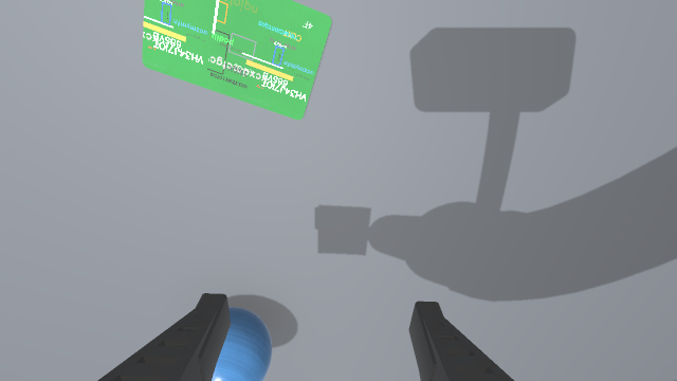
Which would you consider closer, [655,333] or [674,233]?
[674,233]

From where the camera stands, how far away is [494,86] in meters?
0.16

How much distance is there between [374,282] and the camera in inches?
9.08

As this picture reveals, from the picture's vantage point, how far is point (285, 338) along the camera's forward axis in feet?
0.86

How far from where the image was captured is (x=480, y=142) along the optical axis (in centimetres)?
17.6

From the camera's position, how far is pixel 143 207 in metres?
0.20

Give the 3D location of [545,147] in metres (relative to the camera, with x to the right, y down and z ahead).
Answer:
(0.122, -0.025, 0.178)

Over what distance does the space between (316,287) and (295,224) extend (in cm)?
6.0

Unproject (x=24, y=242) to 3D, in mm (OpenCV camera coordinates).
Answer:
(-221, 37, 213)

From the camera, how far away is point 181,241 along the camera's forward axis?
0.21 meters

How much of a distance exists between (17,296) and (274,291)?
0.671 ft

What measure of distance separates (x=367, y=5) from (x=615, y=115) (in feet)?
0.49

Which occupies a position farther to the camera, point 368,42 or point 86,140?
point 86,140

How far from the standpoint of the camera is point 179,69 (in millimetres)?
157

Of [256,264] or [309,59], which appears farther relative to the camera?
[256,264]

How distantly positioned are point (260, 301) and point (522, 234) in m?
0.20

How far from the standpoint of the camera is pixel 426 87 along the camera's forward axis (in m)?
0.16
